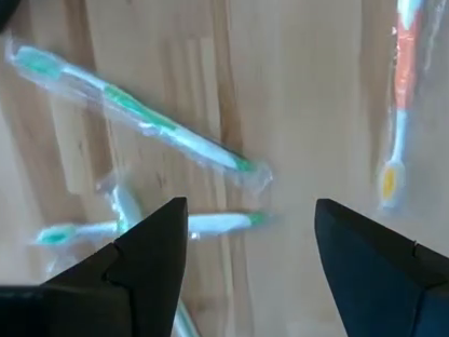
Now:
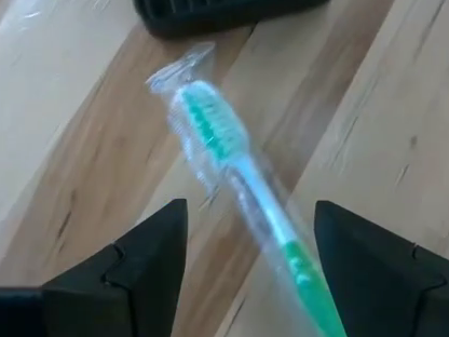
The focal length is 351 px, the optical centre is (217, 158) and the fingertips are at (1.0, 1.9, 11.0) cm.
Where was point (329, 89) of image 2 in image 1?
[78, 5]
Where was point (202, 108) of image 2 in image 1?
[29, 61]
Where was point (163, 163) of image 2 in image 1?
[40, 98]
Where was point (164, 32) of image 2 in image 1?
out of view
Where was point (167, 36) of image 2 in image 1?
out of view
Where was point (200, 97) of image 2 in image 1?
[25, 57]
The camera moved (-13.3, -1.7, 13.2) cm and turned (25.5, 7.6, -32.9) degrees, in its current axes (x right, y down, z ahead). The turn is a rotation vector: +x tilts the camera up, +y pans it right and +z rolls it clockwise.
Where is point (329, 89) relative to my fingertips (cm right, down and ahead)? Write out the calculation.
Match in image 1: (78, 5)
Lens distortion: small
Corrected for the turn = (78, 5) rotated by (-25.5, -7.6, 32.9) degrees = (102, 102)
Disparity in x = 102 - 329 = -227 px
Pixels from centre = 102 - 217 = -115 px
Depth = (focal length * move right - pixels from centre * move ahead) / disparity = (351 * (-13.3) - (-115) * 13.2) / (-227) = (-4668.3 - (-1518)) / (-227) = -3150.3 / (-227) = 13.9 cm
Right of the camera = (x - centre x) * depth / focal length = (329 - 217) * 13.9 / 351 = 4.4 cm
Down from the camera = (y - centre y) * depth / focal length = (89 - 158) * 13.9 / 351 = -2.7 cm
From the fingertips = (right, down, depth) - fingertips = (4.4, -2.7, 13.9) - (1.0, 1.9, 11.0) = (3.4, -4.6, 2.9) cm
Would closing now pinch that exact spot? no
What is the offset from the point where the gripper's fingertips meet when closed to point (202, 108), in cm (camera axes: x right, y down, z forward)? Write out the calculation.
Match in image 1: (29, 61)
Lens distortion: small
Corrected for the turn = (29, 61) rotated by (-25.5, -7.6, 32.9) degrees = (27, 112)
Disparity in x = 27 - 202 = -175 px
Pixels from centre = 27 - 217 = -190 px
Depth = (focal length * move right - pixels from centre * move ahead) / disparity = (351 * (-13.3) - (-190) * 13.2) / (-175) = (-4668.3 - (-2508)) / (-175) = -2160.3 / (-175) = 12.3 cm
Right of the camera = (x - centre x) * depth / focal length = (202 - 217) * 12.3 / 351 = -0.5 cm
Down from the camera = (y - centre y) * depth / focal length = (108 - 158) * 12.3 / 351 = -1.8 cm
From the fingertips = (right, down, depth) - fingertips = (-0.5, -1.8, 12.3) - (1.0, 1.9, 11.0) = (-1.5, -3.7, 1.3) cm
Would closing now pinch that exact spot? no
